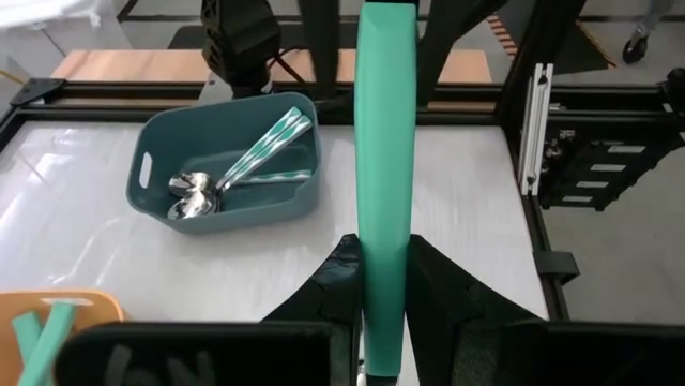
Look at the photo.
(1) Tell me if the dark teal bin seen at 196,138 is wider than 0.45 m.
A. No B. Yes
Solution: A
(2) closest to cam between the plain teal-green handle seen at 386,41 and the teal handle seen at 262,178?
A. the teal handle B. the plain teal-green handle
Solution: B
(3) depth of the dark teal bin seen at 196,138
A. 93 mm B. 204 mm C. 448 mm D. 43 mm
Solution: C
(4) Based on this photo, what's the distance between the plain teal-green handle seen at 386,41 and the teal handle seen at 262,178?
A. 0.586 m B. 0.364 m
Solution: B
